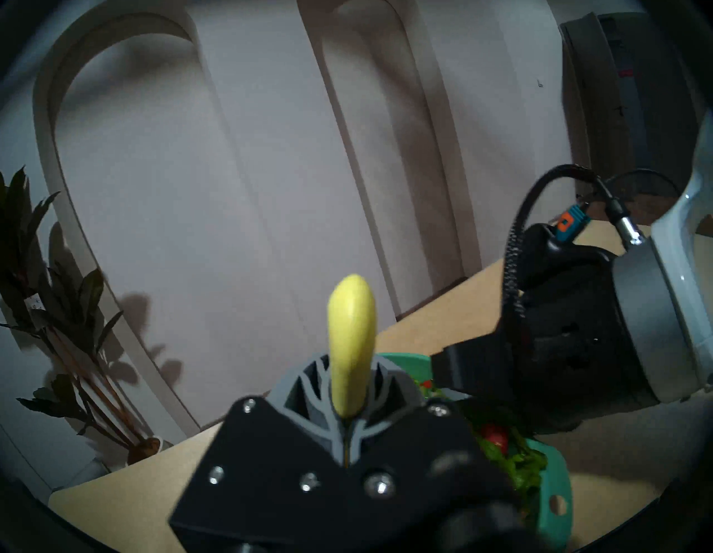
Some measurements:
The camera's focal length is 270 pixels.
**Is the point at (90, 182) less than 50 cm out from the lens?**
no

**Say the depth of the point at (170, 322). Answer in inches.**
50.2 in

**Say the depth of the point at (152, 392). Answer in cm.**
111.0 cm

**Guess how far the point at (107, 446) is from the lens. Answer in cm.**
101.5 cm

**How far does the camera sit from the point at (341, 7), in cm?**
134.9 cm

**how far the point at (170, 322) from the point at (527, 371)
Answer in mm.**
1530 mm

